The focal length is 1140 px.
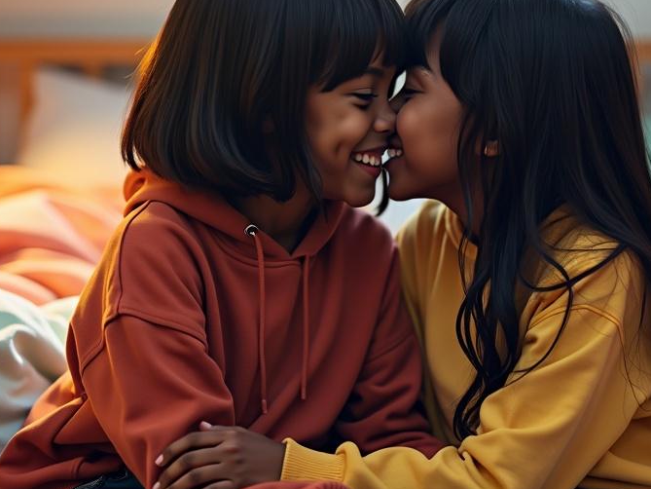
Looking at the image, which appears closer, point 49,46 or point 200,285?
point 200,285

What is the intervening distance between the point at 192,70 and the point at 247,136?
0.09 m

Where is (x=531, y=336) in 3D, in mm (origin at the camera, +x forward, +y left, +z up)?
(1130, -206, -92)

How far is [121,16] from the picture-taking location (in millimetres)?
2610

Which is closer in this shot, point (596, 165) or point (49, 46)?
point (596, 165)

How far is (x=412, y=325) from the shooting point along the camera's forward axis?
1.32 m

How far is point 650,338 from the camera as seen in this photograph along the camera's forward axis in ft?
3.84

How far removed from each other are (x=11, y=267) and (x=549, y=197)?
795mm

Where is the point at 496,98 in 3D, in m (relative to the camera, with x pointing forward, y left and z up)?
(1.20, -0.18, 0.15)

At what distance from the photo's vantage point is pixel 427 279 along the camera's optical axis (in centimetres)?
135

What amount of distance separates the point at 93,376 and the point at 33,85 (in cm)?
157

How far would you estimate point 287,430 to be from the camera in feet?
3.93

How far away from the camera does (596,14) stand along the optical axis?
4.02 ft

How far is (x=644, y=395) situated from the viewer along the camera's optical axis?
113 centimetres

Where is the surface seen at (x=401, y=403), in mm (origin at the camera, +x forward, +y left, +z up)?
(1233, -82, -172)

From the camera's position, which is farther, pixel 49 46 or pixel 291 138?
pixel 49 46

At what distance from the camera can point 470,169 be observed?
4.05 feet

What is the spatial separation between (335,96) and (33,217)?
72cm

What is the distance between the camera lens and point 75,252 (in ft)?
5.67

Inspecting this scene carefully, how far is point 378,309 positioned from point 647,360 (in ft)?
0.98

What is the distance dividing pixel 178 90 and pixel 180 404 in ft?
1.09
